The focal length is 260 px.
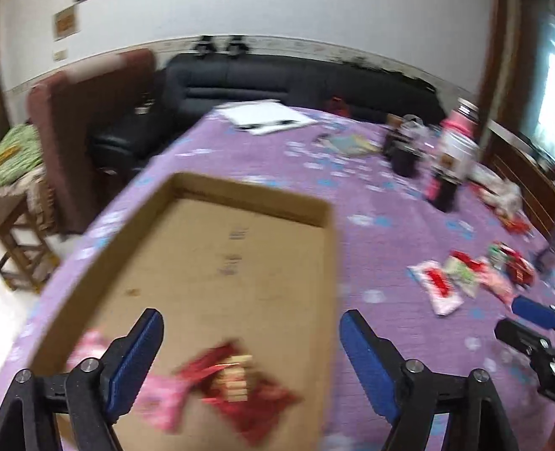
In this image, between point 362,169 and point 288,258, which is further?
point 362,169

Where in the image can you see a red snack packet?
(247, 388)

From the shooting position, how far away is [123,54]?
3.548ft

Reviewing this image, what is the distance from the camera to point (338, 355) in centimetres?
19.2

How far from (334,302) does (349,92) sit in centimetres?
144.7

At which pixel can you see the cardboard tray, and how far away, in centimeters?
[121,253], 21.9 centimeters

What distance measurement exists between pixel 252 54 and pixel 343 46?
0.581 m

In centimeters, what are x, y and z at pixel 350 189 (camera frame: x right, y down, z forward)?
(11.3, -5.7, 38.9)

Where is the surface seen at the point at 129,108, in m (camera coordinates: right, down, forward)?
(-0.857, -0.719, 1.245)

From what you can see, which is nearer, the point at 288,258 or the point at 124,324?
the point at 124,324

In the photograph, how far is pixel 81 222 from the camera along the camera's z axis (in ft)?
3.661

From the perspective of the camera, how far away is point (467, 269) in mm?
266

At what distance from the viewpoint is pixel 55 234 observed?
114.4 centimetres

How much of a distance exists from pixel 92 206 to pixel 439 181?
1.517m

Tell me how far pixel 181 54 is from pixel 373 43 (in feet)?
4.022

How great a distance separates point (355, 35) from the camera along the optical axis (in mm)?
1272

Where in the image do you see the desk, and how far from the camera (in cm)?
(382, 186), 41.1 cm

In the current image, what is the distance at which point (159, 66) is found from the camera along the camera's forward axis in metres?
1.445

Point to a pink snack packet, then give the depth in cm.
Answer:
(163,397), 13.2 cm

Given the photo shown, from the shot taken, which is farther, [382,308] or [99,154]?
[99,154]

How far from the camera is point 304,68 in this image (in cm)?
129.1
